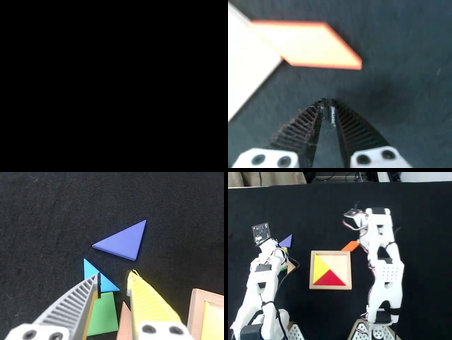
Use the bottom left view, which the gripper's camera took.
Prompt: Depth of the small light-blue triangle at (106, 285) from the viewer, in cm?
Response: Approximately 15.4 cm.

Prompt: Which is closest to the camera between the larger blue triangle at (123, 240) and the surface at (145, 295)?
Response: It's the surface at (145, 295).

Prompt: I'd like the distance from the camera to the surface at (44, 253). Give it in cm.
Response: Maybe 16.5 cm.

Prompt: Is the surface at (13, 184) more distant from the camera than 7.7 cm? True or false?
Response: true

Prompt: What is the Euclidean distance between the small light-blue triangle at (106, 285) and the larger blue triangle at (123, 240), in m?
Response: I get 0.050 m.

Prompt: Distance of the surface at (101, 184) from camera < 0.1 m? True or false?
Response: false

